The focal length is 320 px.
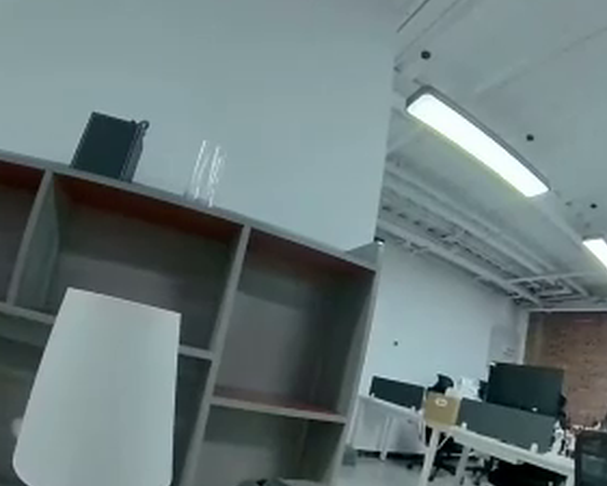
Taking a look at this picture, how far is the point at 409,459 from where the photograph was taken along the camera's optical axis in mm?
3430

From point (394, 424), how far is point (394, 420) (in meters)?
0.053

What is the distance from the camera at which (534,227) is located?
11.415ft

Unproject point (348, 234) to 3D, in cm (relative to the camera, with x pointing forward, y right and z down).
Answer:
(75.6, 10.3, -2.1)

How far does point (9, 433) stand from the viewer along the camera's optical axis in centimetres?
36.3

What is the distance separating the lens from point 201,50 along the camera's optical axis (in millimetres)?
712

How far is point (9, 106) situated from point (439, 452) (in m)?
4.172

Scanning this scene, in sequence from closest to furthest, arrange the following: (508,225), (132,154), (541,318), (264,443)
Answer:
(132,154) < (264,443) < (508,225) < (541,318)

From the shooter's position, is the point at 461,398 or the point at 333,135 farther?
the point at 461,398

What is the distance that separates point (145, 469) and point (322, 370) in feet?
1.495

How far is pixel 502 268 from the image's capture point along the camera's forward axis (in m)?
4.466

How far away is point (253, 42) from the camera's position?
30.69 inches

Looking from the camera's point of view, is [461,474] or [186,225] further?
[461,474]

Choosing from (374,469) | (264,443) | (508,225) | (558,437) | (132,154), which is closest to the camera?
(132,154)

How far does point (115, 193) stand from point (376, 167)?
2.016 feet

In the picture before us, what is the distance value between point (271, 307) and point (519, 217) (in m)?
3.665

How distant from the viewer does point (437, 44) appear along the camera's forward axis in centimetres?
184.2

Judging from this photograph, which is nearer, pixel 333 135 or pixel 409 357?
pixel 333 135

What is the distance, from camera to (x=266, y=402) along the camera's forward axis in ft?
1.543

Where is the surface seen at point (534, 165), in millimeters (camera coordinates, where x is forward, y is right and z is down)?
(2571, 1930, -729)

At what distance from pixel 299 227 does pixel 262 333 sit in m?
0.237

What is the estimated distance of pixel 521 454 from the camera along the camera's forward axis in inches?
67.35

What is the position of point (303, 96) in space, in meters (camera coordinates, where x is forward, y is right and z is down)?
(0.797, 0.005, -0.357)
